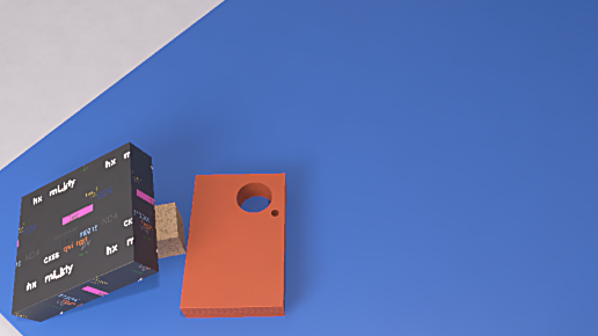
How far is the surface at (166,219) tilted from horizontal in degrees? 0 deg
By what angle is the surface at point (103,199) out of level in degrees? 25 deg
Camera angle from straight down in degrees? 35 deg
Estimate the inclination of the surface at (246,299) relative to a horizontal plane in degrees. 0 deg
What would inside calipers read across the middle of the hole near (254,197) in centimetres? 4.6 centimeters
